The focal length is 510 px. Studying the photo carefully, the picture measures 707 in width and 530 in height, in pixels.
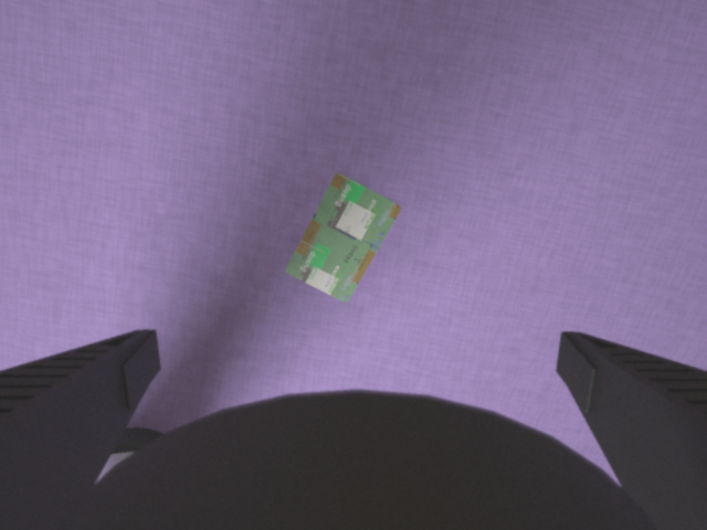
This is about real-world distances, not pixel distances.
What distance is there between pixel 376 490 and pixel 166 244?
1.237 ft

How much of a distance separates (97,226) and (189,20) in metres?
0.164

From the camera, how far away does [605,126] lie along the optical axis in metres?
0.345

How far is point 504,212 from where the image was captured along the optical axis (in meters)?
0.366

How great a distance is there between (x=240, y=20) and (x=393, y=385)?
0.292 metres

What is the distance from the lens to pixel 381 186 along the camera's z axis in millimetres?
363

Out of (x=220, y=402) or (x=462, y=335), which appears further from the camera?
(x=220, y=402)

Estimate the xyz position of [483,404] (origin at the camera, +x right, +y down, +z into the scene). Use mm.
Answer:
(106, 114, 414)

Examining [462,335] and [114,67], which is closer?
[114,67]

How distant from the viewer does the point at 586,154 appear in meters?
0.351

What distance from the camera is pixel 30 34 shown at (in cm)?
34.1

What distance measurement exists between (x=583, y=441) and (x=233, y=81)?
1.290 feet

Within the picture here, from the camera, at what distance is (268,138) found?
0.356m

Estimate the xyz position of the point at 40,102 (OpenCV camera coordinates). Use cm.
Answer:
(-21.9, -11.4, 35.4)

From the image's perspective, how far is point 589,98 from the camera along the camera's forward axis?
340mm

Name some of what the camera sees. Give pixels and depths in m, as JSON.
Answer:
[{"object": "card", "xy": [343, 237], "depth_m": 0.375}]

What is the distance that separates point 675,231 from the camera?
0.365 metres

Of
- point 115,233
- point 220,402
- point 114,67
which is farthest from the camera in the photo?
point 220,402
